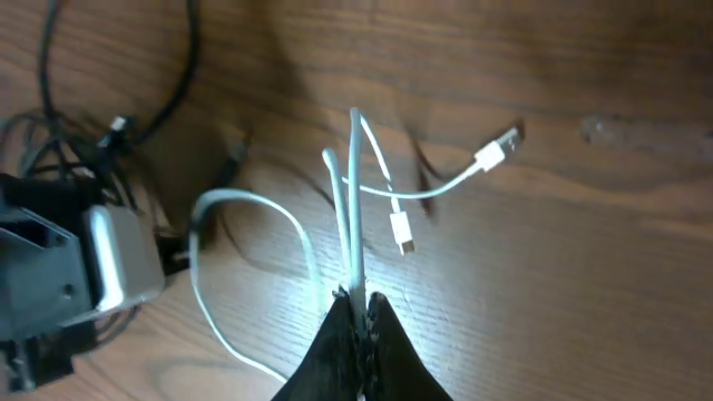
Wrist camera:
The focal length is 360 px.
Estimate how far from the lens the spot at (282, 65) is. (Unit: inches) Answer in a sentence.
The camera is separated from the spot at (282, 65) by 9.5 in.
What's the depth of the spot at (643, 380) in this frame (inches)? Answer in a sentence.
In this image, the depth of the spot at (643, 380) is roughly 7.9 in.
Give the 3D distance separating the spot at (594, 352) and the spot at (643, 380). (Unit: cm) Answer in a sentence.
Measured in 3D, the distance from the spot at (594, 352) to the spot at (643, 380) is 2.8 cm.
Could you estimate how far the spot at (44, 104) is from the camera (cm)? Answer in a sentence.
Looking through the camera, the spot at (44, 104) is about 30.9 cm away.
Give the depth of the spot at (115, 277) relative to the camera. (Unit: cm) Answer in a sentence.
Measured from the camera, the spot at (115, 277) is 14.4 cm away.
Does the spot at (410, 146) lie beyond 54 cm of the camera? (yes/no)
no
